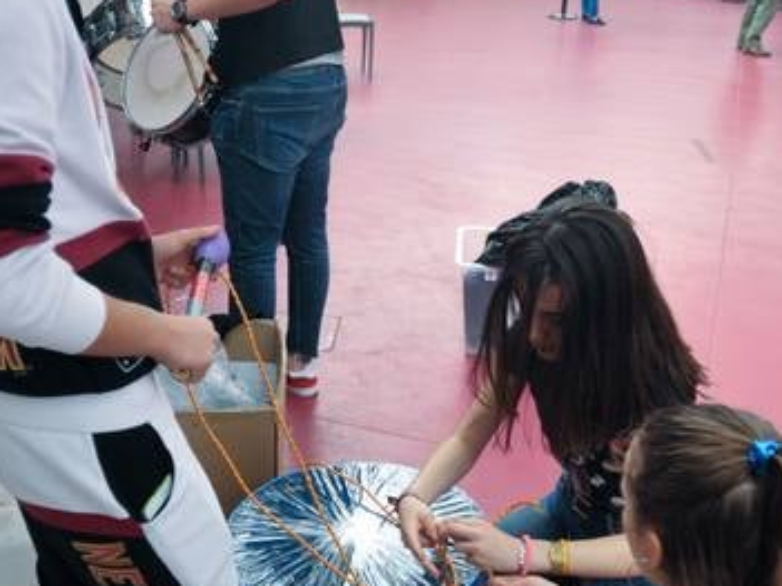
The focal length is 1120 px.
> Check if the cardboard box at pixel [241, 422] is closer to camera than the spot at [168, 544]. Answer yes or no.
No.
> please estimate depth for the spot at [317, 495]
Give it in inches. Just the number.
65.3
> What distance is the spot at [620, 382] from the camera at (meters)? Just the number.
1.485
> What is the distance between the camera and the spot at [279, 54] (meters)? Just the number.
2.132
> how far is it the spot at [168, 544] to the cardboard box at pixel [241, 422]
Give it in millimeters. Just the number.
776
